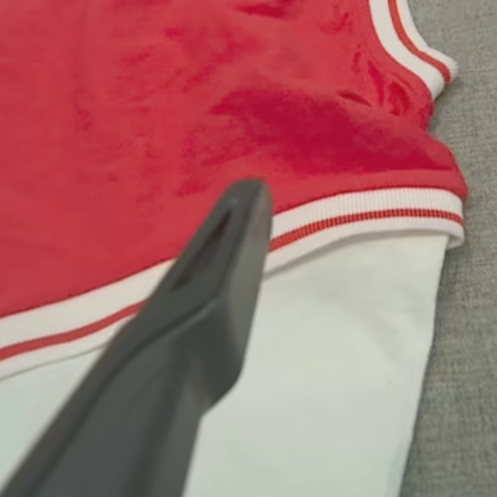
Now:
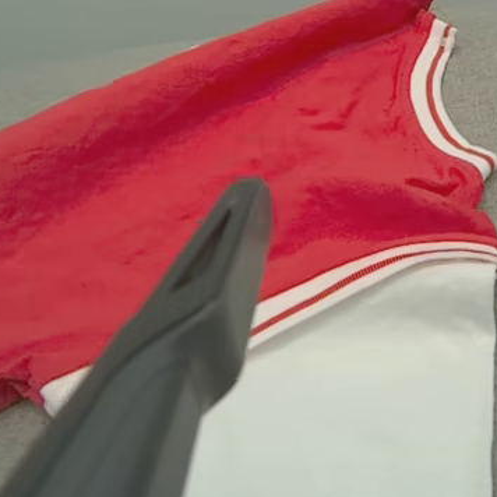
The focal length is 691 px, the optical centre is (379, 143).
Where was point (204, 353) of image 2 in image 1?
on the gripper
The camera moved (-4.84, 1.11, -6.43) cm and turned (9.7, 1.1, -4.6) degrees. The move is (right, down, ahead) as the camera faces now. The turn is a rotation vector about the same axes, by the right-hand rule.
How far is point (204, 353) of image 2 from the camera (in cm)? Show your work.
Same point in image 1: it moves with the camera, so can't triangulate
Depth ~ 8.2 cm
